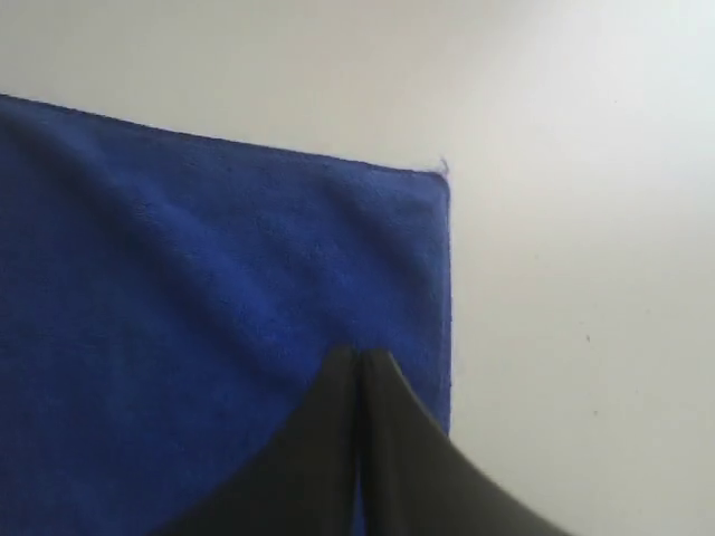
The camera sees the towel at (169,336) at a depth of 261 millimeters.
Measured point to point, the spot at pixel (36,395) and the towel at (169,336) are 59 millimeters apart.
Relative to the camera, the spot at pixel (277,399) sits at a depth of 263 millimeters.
